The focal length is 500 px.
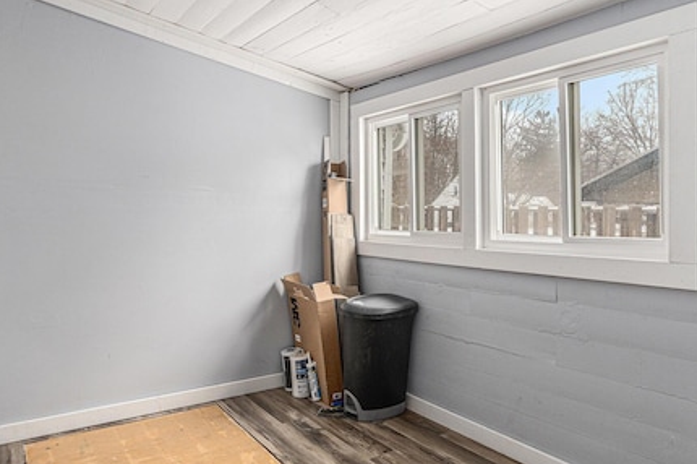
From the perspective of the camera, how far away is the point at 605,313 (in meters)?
2.21

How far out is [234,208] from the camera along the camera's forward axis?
3.46m

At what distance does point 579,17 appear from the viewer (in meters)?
2.29

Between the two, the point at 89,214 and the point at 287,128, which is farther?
the point at 287,128

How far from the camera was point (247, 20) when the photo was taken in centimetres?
285

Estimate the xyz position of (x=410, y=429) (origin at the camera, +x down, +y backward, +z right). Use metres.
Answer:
(1.14, -2.95, 0.36)

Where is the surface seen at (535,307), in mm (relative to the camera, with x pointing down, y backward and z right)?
(371, -2495, 931)

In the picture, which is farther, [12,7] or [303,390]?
[303,390]

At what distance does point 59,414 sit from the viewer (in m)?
2.87

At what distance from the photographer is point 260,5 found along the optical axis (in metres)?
2.64

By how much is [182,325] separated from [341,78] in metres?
2.06

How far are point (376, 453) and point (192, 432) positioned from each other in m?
1.08

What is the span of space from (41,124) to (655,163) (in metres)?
3.15

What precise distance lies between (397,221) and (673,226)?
1.92 meters

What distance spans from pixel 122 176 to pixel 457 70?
2143 mm

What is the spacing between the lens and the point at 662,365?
2.02 m

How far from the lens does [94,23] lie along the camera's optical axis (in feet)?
9.55

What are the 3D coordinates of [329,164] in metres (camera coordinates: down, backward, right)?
(-0.51, -3.74, -0.14)

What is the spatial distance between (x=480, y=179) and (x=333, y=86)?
155 cm

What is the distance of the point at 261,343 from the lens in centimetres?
359
